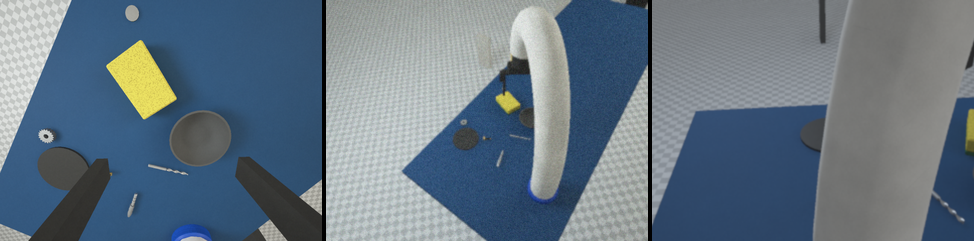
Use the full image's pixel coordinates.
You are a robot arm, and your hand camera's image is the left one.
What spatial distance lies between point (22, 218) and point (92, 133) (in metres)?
0.27

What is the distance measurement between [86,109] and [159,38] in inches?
6.29

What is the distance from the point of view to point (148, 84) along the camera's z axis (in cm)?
17.6

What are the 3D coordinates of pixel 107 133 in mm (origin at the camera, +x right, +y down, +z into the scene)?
(-94, 22, 226)

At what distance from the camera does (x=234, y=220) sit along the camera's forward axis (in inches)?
11.21

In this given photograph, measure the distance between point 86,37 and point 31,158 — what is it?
0.781ft

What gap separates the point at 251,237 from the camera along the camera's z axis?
95.3 cm

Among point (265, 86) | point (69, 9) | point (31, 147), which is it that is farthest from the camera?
point (31, 147)

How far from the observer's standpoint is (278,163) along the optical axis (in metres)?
0.24

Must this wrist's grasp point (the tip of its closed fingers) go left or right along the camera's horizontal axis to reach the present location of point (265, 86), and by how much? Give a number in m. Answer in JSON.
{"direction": "right", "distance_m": 0.154}

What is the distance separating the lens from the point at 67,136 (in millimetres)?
228

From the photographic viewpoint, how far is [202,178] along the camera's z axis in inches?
9.96

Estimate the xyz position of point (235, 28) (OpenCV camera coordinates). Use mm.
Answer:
(104, -128, 180)

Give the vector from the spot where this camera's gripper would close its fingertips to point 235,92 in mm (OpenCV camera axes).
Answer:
(109, -80, 106)

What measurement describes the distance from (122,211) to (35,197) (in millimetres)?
180

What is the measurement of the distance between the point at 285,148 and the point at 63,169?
40.8cm

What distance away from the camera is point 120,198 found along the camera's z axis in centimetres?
26.8

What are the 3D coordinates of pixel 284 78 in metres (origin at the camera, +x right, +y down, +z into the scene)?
(0.190, -0.064, 0.199)

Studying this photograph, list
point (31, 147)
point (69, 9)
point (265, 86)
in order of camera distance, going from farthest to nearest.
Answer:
point (31, 147) > point (265, 86) > point (69, 9)

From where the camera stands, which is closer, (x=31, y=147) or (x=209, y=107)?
(x=209, y=107)

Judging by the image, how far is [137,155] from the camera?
0.783 feet

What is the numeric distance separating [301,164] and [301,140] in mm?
52

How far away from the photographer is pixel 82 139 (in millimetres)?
230

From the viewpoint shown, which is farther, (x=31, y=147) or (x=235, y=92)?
(x=31, y=147)

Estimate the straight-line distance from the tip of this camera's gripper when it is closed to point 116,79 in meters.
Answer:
0.14
